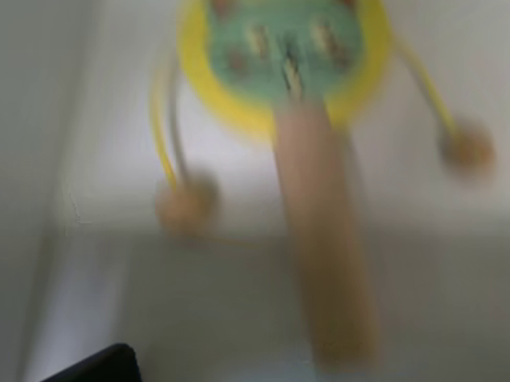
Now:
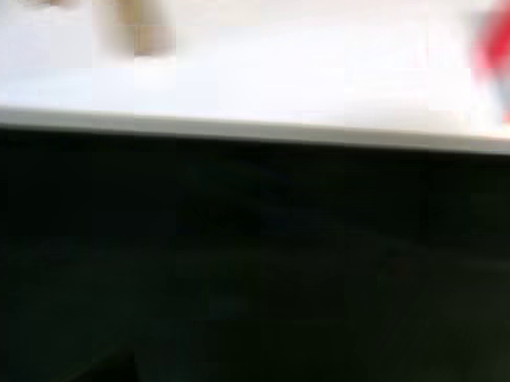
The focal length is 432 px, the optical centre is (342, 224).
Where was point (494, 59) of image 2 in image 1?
out of view
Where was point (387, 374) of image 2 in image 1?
out of view
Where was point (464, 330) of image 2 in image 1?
out of view
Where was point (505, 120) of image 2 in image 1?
out of view
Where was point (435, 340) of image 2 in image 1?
out of view
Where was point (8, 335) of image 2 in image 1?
out of view
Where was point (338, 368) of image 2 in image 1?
out of view
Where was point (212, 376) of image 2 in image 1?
out of view
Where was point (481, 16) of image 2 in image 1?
out of view
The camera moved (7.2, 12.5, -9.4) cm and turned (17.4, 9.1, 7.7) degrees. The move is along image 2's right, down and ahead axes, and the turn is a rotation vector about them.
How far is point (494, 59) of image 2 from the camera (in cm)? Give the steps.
Match in image 1: out of view, so can't triangulate
Estimated depth ≈ 21.9 cm
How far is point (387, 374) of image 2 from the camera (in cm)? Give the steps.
Match in image 1: out of view, so can't triangulate
Estimated depth ≈ 24.5 cm
